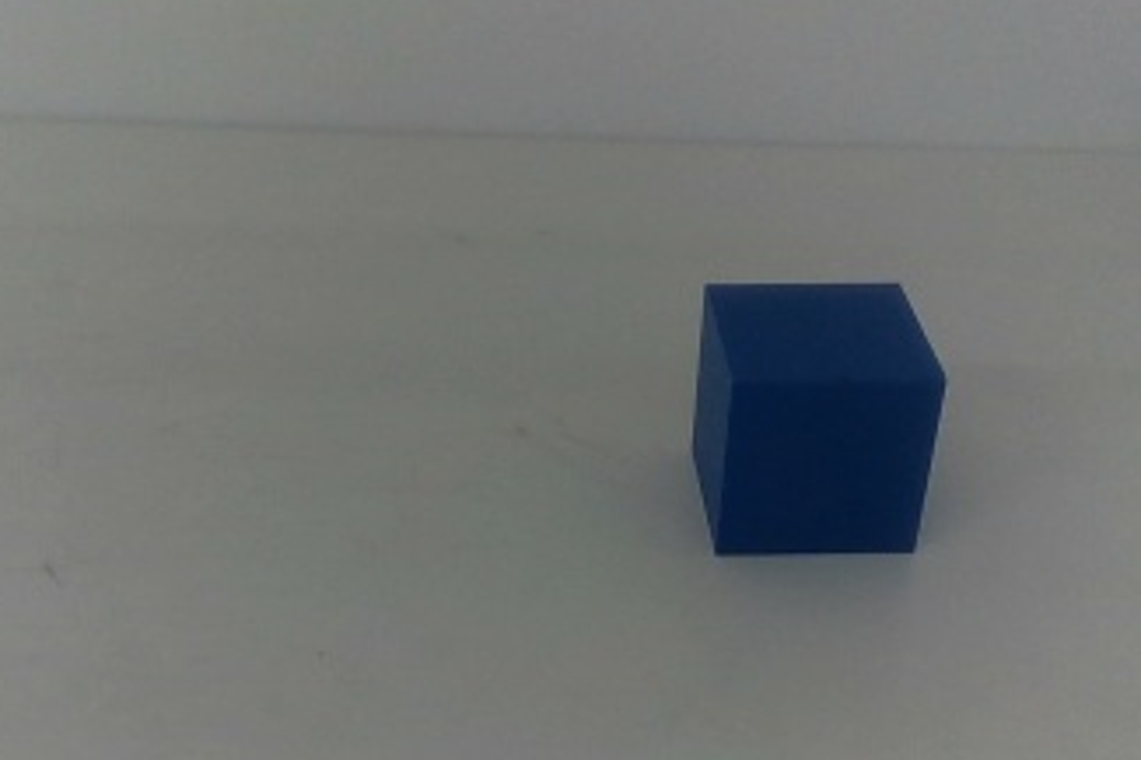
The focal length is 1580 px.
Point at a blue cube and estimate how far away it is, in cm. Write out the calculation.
Position in the image: (817, 415)
Opposite edges: (819, 285), (819, 551)
Apparent size = 551 − 285 = 266 px
Physical size ≈ 6.8 cm
Depth = focal length × physical size / apparent size = 1580 × 6.8 / 266 = 40.4 cm
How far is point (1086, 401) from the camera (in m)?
0.47
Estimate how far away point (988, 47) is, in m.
0.60
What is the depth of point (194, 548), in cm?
39.9
